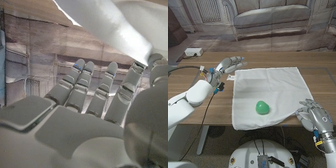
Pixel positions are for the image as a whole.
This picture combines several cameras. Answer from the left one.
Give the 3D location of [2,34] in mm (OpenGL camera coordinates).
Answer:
(-458, 260, -743)

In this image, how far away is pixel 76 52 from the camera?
0.793 metres

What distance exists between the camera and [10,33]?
0.755 meters

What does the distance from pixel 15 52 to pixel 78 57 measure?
387 millimetres

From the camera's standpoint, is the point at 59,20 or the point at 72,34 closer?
the point at 59,20

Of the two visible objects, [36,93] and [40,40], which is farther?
[36,93]

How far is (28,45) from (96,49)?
0.438 metres

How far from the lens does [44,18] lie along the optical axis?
27.29 inches

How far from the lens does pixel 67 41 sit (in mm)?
779

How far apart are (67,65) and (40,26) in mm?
262

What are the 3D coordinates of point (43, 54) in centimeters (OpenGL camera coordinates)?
(-25.6, 17.6, -80.9)

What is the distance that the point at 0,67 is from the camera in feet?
2.556

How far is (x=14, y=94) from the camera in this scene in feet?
2.844

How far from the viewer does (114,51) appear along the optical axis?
31.38 inches

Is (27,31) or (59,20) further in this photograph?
(27,31)

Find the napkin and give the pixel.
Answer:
(102, 19)

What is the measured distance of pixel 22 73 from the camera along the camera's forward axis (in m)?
0.851

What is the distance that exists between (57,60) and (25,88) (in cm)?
30.2
